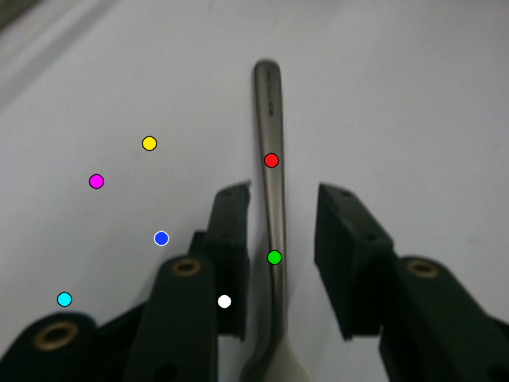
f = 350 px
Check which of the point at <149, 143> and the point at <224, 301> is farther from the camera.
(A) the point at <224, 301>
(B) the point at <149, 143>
(B)

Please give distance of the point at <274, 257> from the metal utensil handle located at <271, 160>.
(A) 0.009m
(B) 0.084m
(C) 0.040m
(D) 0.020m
(C)

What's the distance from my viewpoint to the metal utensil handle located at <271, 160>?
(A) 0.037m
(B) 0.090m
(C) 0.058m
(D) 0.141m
(D)

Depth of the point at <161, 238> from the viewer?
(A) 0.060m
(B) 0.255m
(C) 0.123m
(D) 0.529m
(C)

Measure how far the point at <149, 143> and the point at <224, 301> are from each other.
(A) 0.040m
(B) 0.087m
(B)

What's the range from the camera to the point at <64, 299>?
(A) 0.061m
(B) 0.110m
(B)

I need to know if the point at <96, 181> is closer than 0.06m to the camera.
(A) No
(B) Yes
(A)

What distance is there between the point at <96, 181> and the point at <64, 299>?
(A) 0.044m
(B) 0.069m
(A)

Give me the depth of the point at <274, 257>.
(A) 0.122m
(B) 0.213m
(A)

